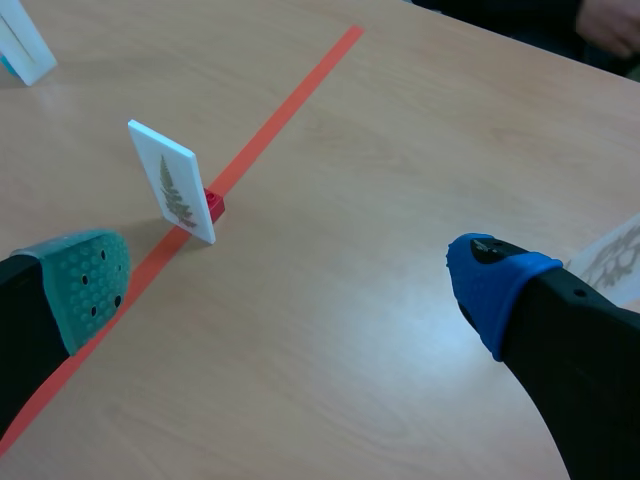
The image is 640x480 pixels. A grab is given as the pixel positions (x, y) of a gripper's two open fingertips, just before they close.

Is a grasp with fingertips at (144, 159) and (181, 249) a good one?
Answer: No

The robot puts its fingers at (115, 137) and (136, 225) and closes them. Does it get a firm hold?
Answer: No

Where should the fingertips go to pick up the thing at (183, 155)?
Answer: [[147, 187], [190, 146]]

